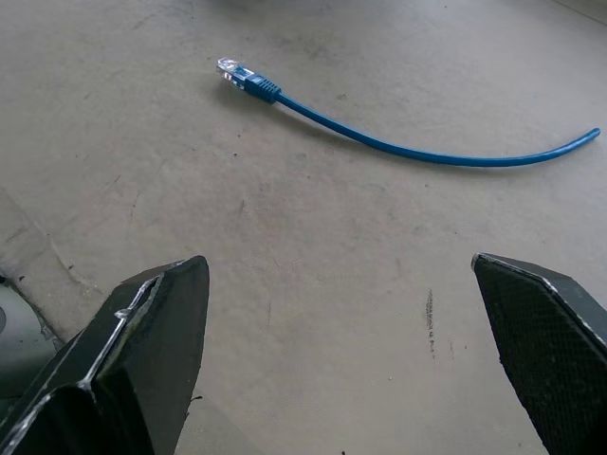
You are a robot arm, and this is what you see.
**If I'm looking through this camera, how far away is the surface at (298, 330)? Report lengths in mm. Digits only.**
141

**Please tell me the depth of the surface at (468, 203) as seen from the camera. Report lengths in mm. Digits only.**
181

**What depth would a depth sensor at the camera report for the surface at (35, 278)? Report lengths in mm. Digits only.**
137

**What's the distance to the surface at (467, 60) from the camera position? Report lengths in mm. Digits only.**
239

